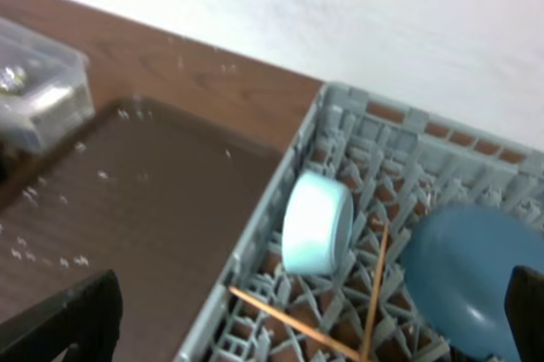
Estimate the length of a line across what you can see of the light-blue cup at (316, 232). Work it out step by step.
True span ~ 10.3 cm
Edges: (311, 273), (323, 175)
Span in the image = sqrt((323 - 311)**2 + (273 - 175)**2) = 99 px
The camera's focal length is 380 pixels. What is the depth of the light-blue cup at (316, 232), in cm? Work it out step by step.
Distance from the camera = focal length * true span / span in the image = 380 * 10.3 / 99 = 39.5 cm
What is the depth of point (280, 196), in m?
0.464
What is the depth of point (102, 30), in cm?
72.2
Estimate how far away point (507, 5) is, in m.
0.555
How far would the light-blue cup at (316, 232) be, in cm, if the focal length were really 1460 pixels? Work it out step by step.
Distance from the camera = focal length * true span / span in the image = 1460 * 10.3 / 99 = 151.9 cm
